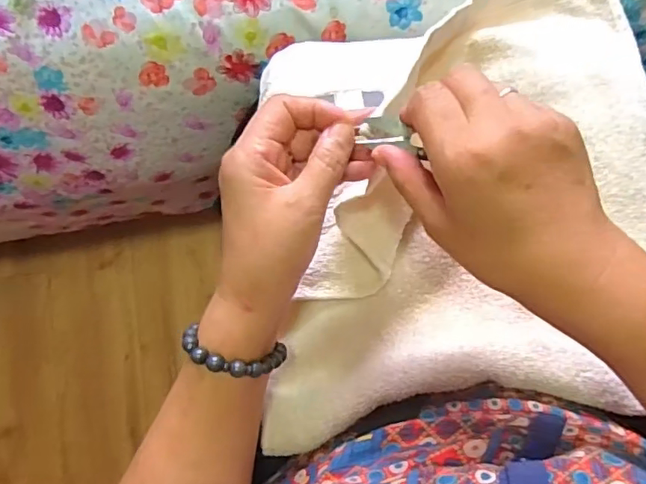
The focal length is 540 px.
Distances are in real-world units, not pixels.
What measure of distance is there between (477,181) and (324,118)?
104 millimetres

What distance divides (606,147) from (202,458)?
1.156 feet

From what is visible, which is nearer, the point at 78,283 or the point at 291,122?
the point at 291,122

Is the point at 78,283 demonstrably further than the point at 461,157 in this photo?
Yes

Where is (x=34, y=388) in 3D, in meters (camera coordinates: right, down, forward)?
(-0.535, 0.274, 0.977)

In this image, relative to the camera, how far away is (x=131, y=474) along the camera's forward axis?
0.332 metres

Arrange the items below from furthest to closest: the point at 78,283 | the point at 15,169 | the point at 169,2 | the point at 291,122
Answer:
1. the point at 78,283
2. the point at 15,169
3. the point at 169,2
4. the point at 291,122

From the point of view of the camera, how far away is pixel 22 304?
3.266ft

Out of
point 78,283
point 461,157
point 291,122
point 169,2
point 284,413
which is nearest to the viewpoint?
point 461,157

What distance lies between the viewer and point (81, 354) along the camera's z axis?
38.66 inches

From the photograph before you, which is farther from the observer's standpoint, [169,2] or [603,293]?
[169,2]

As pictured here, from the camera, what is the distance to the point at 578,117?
407 mm

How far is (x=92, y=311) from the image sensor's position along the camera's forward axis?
38.79 inches

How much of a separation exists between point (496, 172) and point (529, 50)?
231 mm

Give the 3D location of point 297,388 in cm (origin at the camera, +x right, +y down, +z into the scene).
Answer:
(-2.0, 10.9, 39.6)

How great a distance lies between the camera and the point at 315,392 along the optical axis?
15.24 inches

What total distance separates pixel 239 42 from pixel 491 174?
0.332 meters

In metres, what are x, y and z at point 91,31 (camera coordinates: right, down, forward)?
(-0.212, -0.191, 0.495)

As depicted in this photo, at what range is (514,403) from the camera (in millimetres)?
368

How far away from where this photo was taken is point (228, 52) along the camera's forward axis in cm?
49.9

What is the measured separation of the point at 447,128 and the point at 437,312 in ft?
0.647

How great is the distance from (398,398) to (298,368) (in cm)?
7.7

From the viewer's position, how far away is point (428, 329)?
0.401 metres
